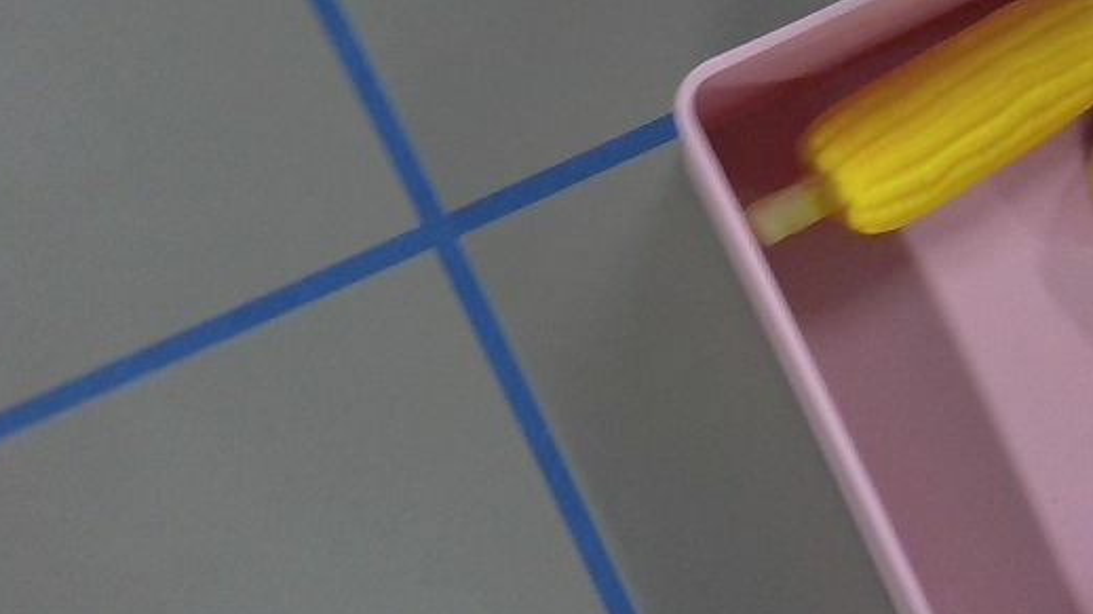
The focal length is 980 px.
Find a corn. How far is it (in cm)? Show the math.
Pixel: (990, 91)
Opposite edges: (961, 31), (1030, 148)
Apparent span = √((1030 − 961)² + (148 − 31)²) = 136 px
Physical span ≈ 4.8 cm
Depth = focal length × physical span ÷ apparent span = 980 × 4.8 ÷ 136 = 34.6 cm
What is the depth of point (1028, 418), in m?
0.38
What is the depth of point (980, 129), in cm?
34.2
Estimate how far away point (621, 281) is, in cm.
38.1
